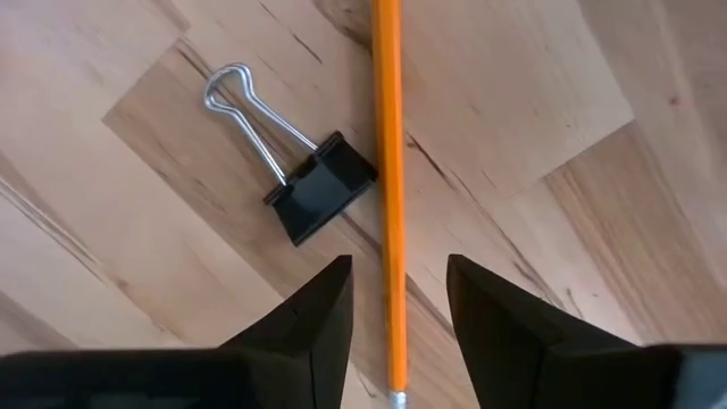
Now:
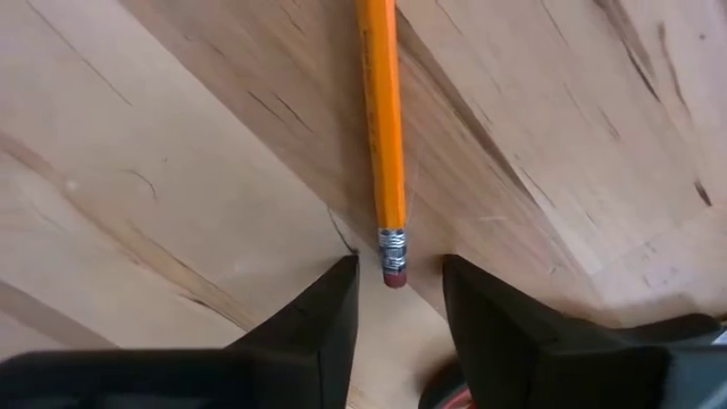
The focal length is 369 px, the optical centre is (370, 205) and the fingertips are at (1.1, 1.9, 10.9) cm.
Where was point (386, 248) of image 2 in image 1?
[394, 402]
